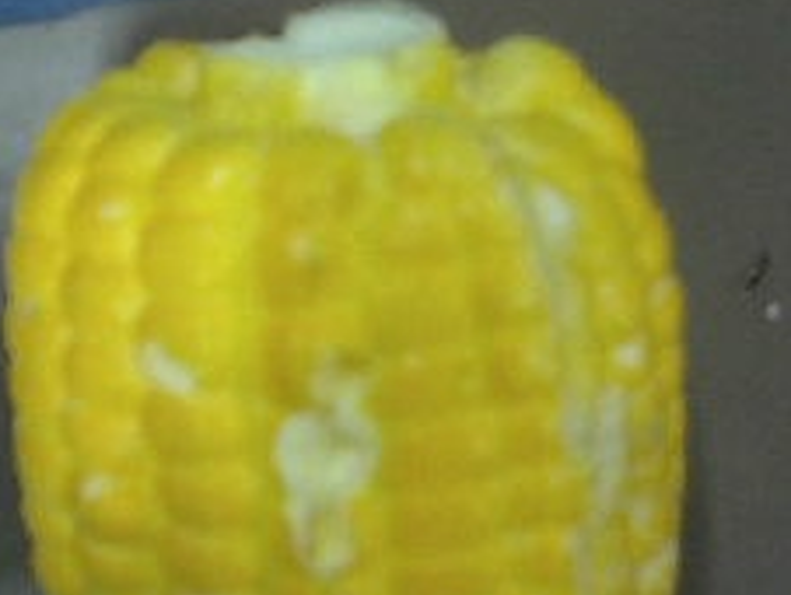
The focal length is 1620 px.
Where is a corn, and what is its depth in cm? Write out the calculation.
Position in the image: (341, 323)
Opposite edges: (19, 453), (680, 453)
Span in the image = 680 - 19 = 661 px
True span ~ 4.5 cm
Depth = focal length * true span / span in the image = 1620 * 4.5 / 661 = 11.0 cm
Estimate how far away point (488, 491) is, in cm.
10.4
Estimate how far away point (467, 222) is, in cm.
10.5
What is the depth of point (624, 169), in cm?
11.4
